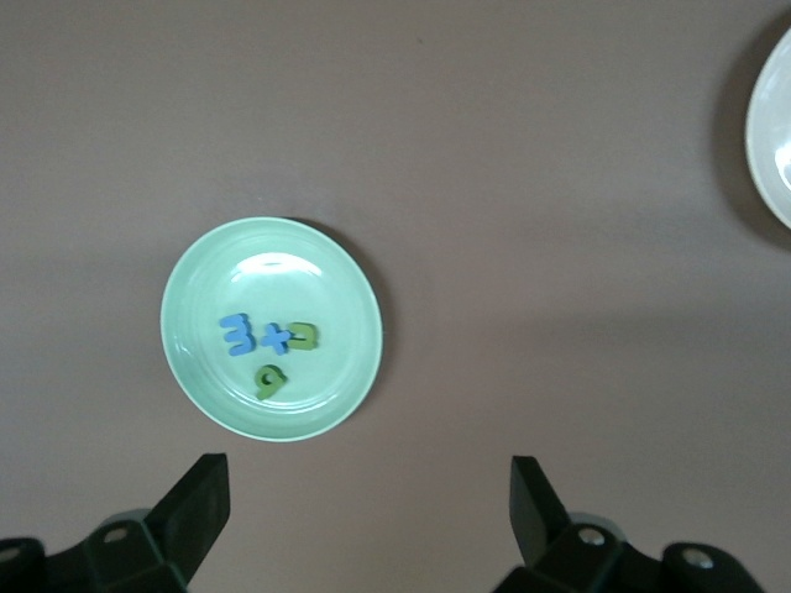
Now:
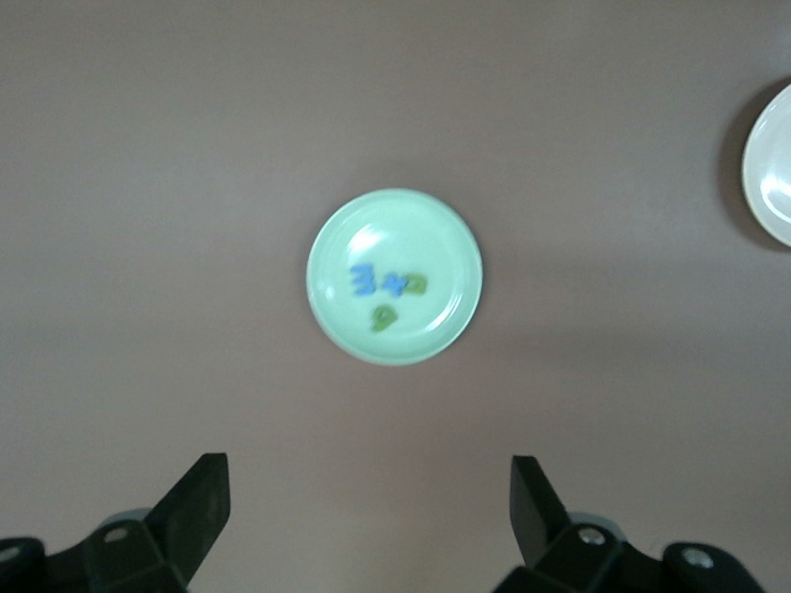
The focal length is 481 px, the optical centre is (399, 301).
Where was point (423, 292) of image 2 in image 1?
[314, 345]
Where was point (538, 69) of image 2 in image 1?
[435, 30]
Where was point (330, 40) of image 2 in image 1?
[159, 24]
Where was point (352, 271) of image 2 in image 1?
[223, 323]
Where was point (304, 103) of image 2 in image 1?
[138, 112]
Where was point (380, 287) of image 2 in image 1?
[260, 341]
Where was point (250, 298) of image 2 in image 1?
[108, 364]
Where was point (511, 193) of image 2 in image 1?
[416, 205]
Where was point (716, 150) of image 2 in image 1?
[704, 116]
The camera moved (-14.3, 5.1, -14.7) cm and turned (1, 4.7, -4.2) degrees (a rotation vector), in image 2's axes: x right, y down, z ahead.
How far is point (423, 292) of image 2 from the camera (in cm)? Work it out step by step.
Match in image 1: (314, 345)
Lens distortion: small
With the camera's turn undone = (314, 345) rotated by (-1, -4.7, 4.2) degrees = (269, 346)
Shift in x = 269 - 423 = -154 px
Pixels from centre = 269 - 399 = -130 px
Depth = (focal length * move right - pixels from centre * move ahead) / shift = (481 * (-14.3) - (-130) * (-14.7)) / (-154) = (-6878.3 - 1911) / (-154) = -8789.3 / (-154) = 57.1 cm
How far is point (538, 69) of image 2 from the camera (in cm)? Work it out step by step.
Match in image 1: (435, 30)
Lens distortion: small
With the camera's turn undone = (435, 30) rotated by (-1, -4.7, 4.2) degrees = (415, 44)
Shift in x = 415 - 538 = -123 px
Pixels from centre = 415 - 399 = 16 px
Depth = (focal length * move right - pixels from centre * move ahead) / shift = (481 * (-14.3) - 16 * (-14.7)) / (-123) = (-6878.3 - (-235.2)) / (-123) = -6643.1 / (-123) = 54.0 cm
